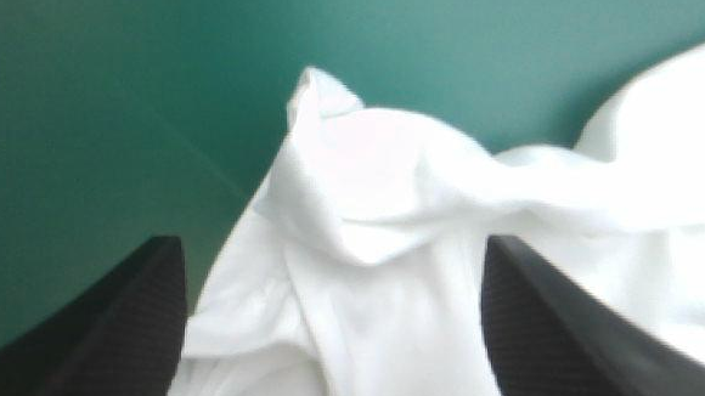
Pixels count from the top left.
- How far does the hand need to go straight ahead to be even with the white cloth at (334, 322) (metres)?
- roughly 0.043 metres
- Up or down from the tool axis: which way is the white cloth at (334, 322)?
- down
